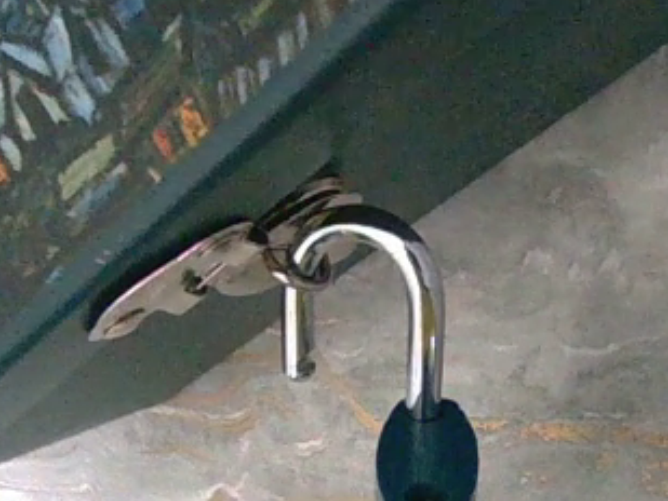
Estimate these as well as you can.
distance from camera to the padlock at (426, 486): 3.3 in
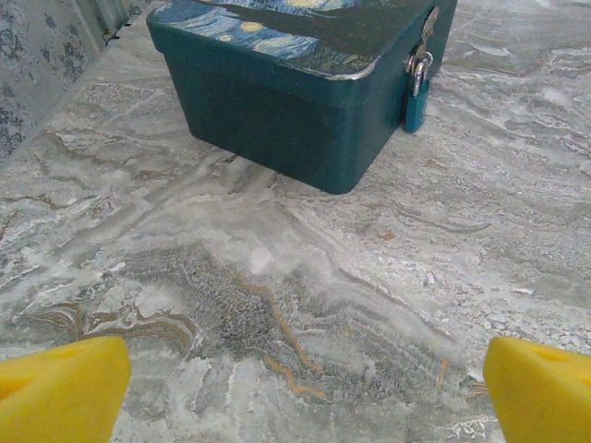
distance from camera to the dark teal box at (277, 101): 6.8 in
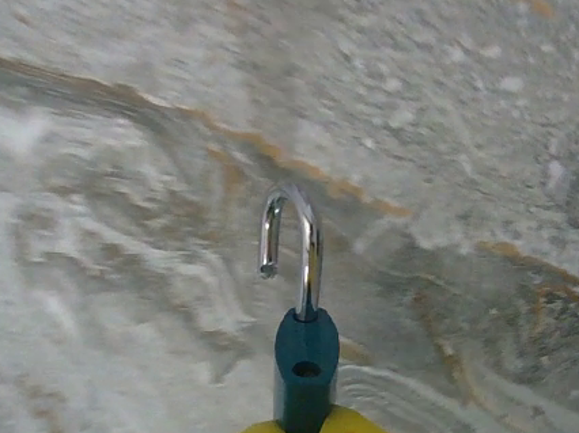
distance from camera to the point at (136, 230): 6.3 in
